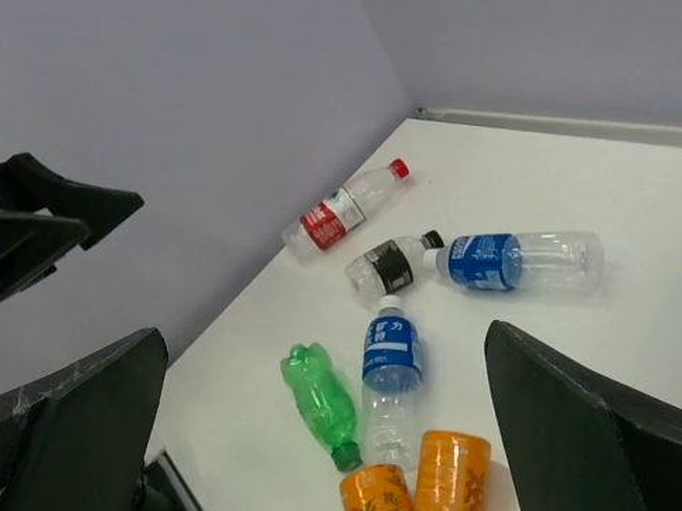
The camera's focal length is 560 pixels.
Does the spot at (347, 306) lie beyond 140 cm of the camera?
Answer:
No
